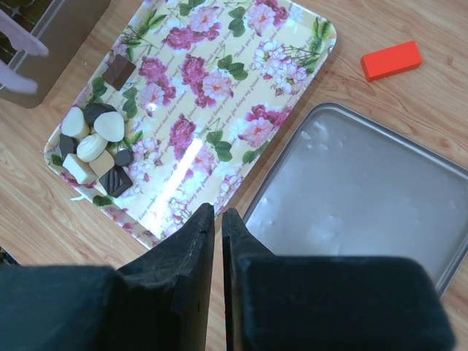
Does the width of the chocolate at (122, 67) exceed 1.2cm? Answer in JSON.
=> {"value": true}
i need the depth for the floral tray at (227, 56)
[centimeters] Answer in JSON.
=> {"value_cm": 34.3}
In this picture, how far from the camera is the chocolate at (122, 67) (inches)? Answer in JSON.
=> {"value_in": 13.8}
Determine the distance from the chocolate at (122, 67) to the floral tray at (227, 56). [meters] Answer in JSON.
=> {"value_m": 0.119}
